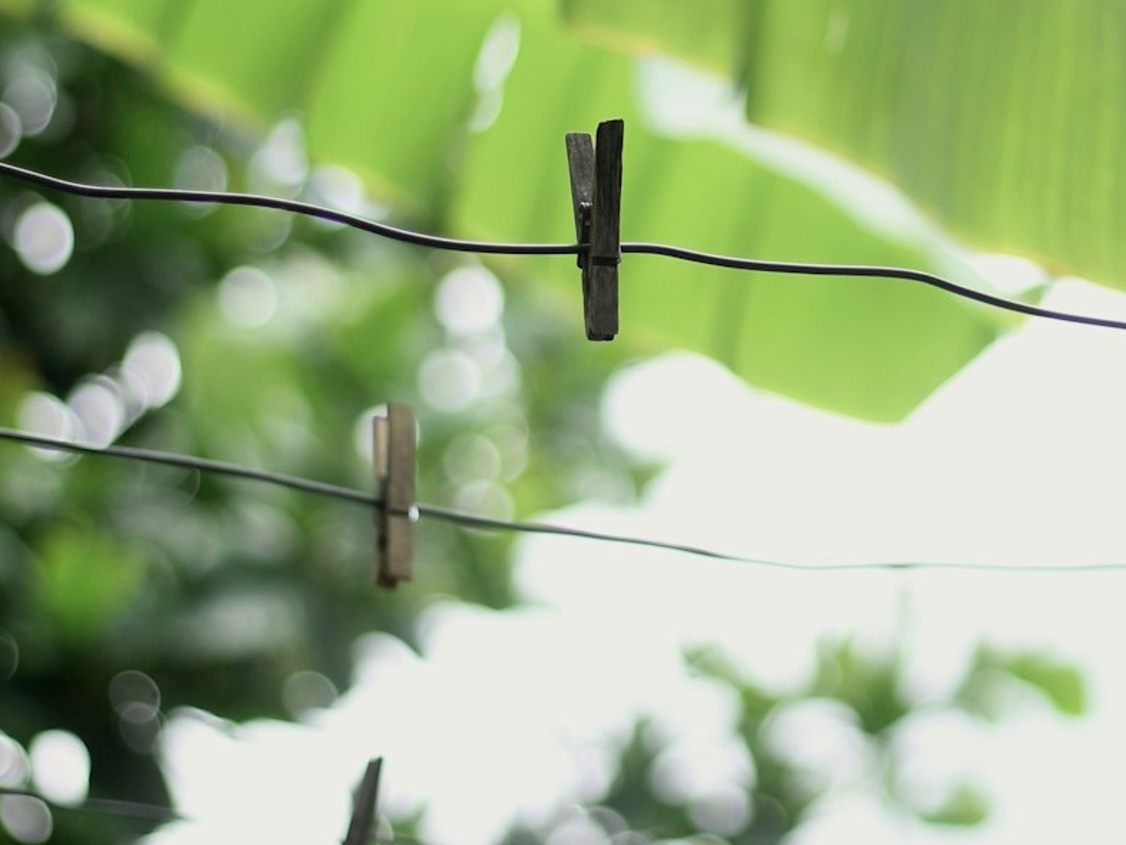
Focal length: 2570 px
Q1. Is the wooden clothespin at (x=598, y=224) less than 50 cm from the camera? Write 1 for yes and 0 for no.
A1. 0

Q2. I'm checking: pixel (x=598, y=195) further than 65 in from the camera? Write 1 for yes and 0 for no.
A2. 0

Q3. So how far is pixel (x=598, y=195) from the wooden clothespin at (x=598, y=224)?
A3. around 0.009 m

